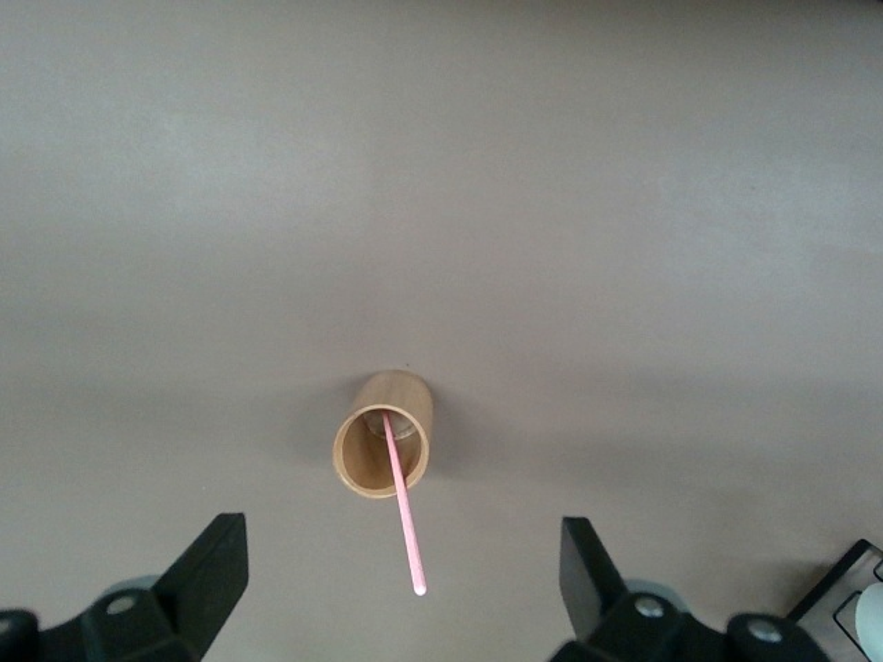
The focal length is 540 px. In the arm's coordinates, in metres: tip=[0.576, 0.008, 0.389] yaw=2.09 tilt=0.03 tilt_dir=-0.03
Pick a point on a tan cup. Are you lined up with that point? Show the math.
Tan cup: at (396, 392)
Where the gripper would land: (436, 338)
Gap right in the picture ≈ -0.034 m
Gap up in the picture ≈ -0.036 m
Picture right, in the arm's axes = (cos(yaw), sin(yaw)) = (cos(2.09), sin(2.09)) = (-0.496, 0.868)
Picture up, in the arm's axes = (-sin(yaw), cos(yaw)) = (-0.868, -0.496)
Move = gap right × picture right + gap up × picture up = -0.034 × (-0.496, 0.868) + (-0.036) × (-0.868, -0.496) = (0.048, -0.012) m
Target = tip + move = (0.576, 0.008) + (0.048, -0.012) = (0.624, -0.004) m
Distance to move = √(0.048² + (-0.012)²) = 0.049 m
Lined up (within 0.02 m)? 0.049 ≥ 0.02, so no
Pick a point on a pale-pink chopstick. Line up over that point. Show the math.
Pale-pink chopstick: at (409, 531)
Where the gripper would land: (436, 338)
Gap right in the picture ≈ -0.018 m
Gap up in the picture ≈ -0.119 m
Picture right, in the arm's axes = (cos(yaw), sin(yaw)) = (cos(2.09), sin(2.09)) = (-0.496, 0.868)
Picture up, in the arm's axes = (-sin(yaw), cos(yaw)) = (-0.868, -0.496)
Move = gap right × picture right + gap up × picture up = -0.018 × (-0.496, 0.868) + (-0.119) × (-0.868, -0.496) = (0.112, 0.043) m
Target = tip + move = (0.576, 0.008) + (0.112, 0.043) = (0.688, 0.051) m
Distance to move = √(0.112² + 0.043²) = 0.120 m
Lined up before the move (within 0.02 m)? 0.120 ≥ 0.02, so no
